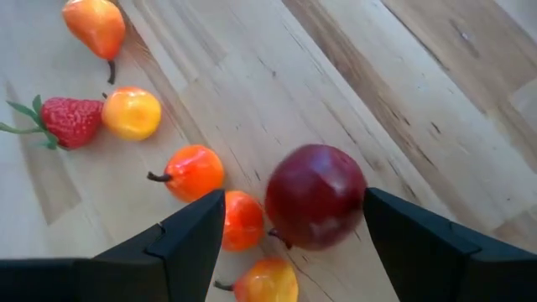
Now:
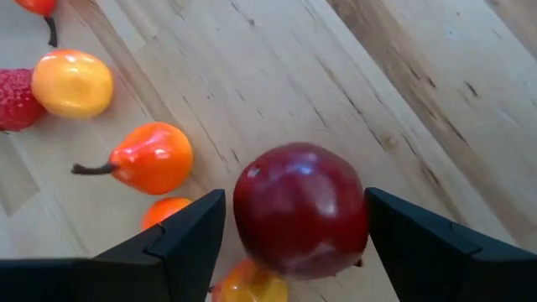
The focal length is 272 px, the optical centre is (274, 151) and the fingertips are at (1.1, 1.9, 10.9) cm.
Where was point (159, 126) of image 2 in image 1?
[199, 148]
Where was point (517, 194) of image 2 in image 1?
[474, 205]
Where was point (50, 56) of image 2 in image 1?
[119, 91]
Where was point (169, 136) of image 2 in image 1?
[207, 156]
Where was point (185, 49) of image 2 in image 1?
[221, 90]
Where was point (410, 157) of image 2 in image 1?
[393, 176]
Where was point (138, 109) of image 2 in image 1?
[178, 136]
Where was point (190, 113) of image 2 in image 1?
[222, 140]
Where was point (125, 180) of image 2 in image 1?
[174, 189]
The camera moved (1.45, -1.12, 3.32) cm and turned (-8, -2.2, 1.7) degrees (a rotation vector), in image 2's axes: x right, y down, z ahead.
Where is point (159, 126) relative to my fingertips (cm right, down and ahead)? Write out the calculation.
In image 1: (199, 148)
Lens distortion: small
With the camera's turn undone = (199, 148) rotated by (8, 2.2, -1.7) degrees = (209, 112)
Shift in x = 209 - 159 = 50 px
Pixels from centre = 209 - 274 = -65 px
Depth = (focal length · move right - pixels from centre · move ahead) / shift = (272 · 1.45 - (-65) · 3.32) / 50 = (394.4 - (-215.8)) / 50 = 610.2 / 50 = 12.2 cm
Right of the camera = (x - centre x) · depth / focal length = (159 - 274) · 12.2 / 272 = -5.2 cm
Down from the camera = (y - centre y) · depth / focal length = (126 - 151) · 12.2 / 272 = -1.1 cm
From the fingertips = (right, down, depth) - fingertips = (-5.2, -1.1, 12.2) - (1.1, 1.9, 10.9) = (-6.3, -3.0, 1.3) cm
Is that point where the fingertips would close? no
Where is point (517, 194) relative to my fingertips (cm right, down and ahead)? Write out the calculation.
In image 1: (474, 205)
Lens distortion: small
With the camera's turn undone = (474, 205) rotated by (8, 2.2, -1.7) degrees = (488, 161)
Shift in y = 161 - 194 = -33 px
Pixels from centre = 161 - 151 = 10 px
Depth = (focal length · move down - pixels from centre · move ahead) / shift = (272 · (-1.12) - 10 · 3.32) / (-33) = (-304.64 - 33.2) / (-33) = -337.84 / (-33) = 10.2 cm
Right of the camera = (x - centre x) · depth / focal length = (517 - 274) · 10.2 / 272 = 9.1 cm
Down from the camera = (y - centre y) · depth / focal length = (194 - 151) · 10.2 / 272 = 1.6 cm
From the fingertips = (right, down, depth) - fingertips = (9.1, 1.6, 10.2) - (1.1, 1.9, 10.9) = (8.0, -0.3, -0.7) cm
Is that point where the fingertips would close? no
